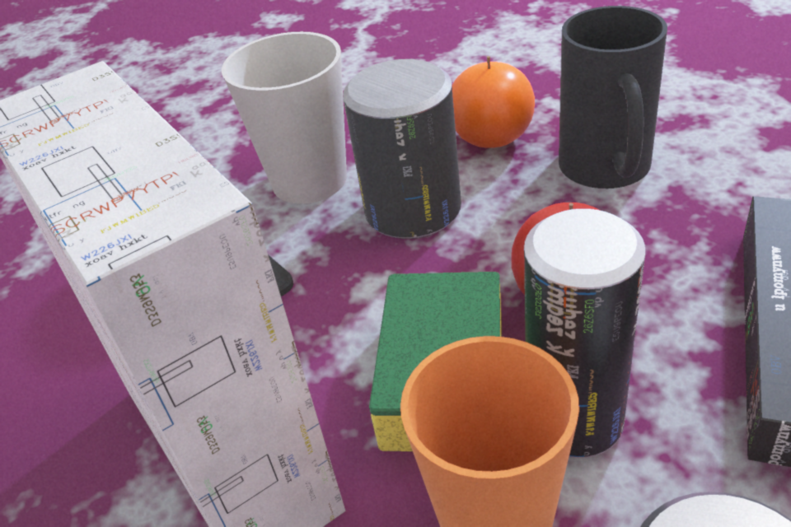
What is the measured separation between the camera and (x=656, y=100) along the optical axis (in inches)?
21.93

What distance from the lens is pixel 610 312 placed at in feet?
1.13

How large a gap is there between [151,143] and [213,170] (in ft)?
0.13

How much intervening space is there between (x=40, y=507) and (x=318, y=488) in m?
0.17

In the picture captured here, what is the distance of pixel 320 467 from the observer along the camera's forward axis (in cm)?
38.0

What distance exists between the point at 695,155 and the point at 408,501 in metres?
0.36

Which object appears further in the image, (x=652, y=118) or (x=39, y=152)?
(x=652, y=118)

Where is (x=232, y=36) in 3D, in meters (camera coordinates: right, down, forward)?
(-0.182, -0.254, 0.873)

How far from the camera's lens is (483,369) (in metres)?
0.36

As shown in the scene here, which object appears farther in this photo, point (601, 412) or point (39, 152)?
point (601, 412)

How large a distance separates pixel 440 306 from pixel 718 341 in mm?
169

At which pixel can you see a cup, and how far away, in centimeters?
(292,113), 55.7 centimeters

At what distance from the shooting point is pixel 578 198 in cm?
58.6

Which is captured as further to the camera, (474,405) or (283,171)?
(283,171)

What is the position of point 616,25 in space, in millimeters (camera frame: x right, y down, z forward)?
(162, -175, 574)

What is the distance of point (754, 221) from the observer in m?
0.49

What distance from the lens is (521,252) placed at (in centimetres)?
47.5

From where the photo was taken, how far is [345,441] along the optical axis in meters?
0.45
